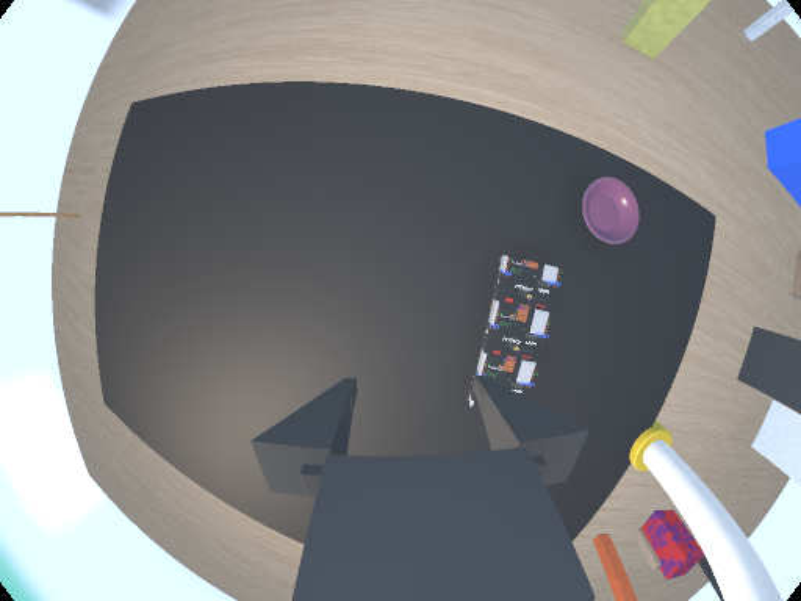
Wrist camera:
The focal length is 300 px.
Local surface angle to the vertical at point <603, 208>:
90 deg
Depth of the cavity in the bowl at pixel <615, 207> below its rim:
2.6 centimeters
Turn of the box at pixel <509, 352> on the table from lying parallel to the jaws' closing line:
80 deg
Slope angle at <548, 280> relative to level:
0 deg
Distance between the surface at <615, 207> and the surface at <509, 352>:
26.1 centimeters
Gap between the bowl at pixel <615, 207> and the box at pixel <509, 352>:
6.7 centimeters
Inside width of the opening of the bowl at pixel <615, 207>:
8.6 centimeters
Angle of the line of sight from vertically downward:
12 deg
